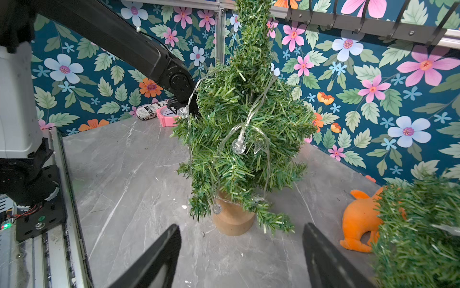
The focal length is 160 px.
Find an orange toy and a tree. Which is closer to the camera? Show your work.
Orange toy: at (360, 221), depth ≈ 38.0 cm
Tree: at (241, 87), depth ≈ 20.2 cm
Comparison: 20.2 < 38.0
Closer: tree
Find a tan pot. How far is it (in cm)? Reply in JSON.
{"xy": [233, 221], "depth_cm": 34.7}
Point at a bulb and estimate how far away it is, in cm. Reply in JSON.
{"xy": [238, 144], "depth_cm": 19.1}
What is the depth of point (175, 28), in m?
0.71
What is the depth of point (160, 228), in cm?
37.6
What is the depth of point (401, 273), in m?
0.19
